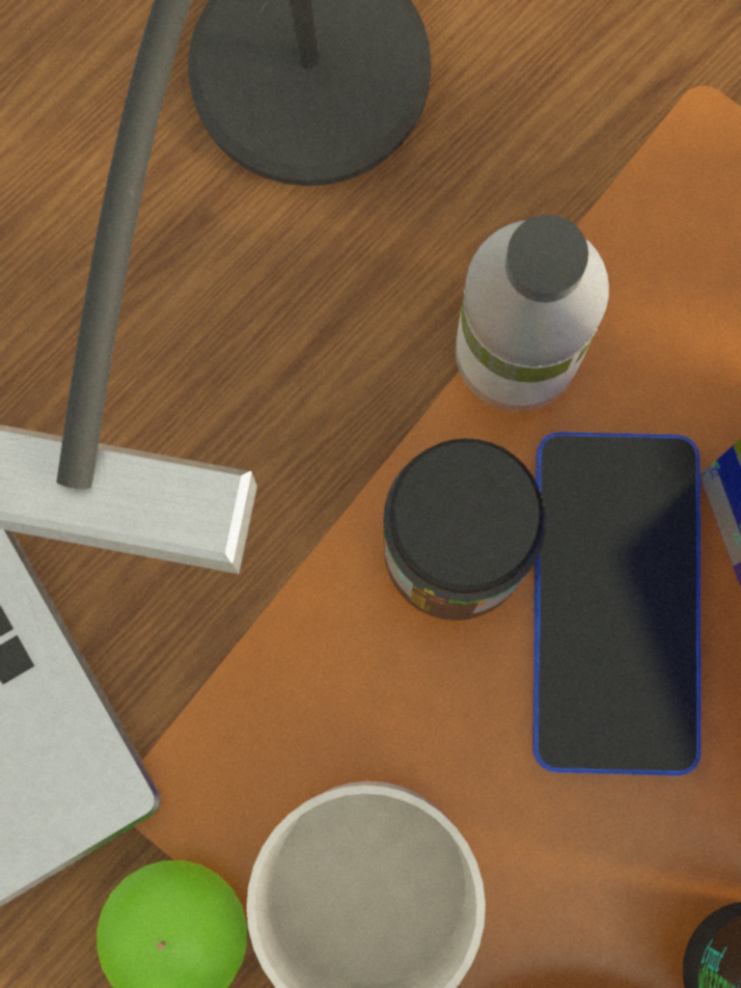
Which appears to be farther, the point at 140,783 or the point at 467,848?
the point at 140,783

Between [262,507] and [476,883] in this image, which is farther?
[262,507]

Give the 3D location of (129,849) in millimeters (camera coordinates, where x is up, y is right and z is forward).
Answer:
(-156, -105, 746)

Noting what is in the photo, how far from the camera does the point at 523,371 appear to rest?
2.273ft

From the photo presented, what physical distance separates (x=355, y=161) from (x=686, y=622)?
25.5 centimetres

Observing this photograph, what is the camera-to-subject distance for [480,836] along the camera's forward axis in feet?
2.443

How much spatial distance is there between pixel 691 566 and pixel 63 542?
281 mm

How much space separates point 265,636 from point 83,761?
9.6cm

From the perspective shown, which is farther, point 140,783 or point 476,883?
point 140,783

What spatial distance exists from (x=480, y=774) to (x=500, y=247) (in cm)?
23.7

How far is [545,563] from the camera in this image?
0.754 meters

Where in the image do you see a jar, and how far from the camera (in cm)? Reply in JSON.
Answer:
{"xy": [462, 528], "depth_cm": 64.5}

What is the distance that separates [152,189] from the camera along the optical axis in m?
0.792

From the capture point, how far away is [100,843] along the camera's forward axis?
73.5 cm

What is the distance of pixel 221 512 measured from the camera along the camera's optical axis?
44.8cm

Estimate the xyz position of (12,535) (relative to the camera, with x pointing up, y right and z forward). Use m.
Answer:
(-0.018, -0.159, 0.757)

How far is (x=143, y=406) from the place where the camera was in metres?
0.776

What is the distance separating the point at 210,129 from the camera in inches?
30.77

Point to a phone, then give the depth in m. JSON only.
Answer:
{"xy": [617, 605], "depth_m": 0.751}
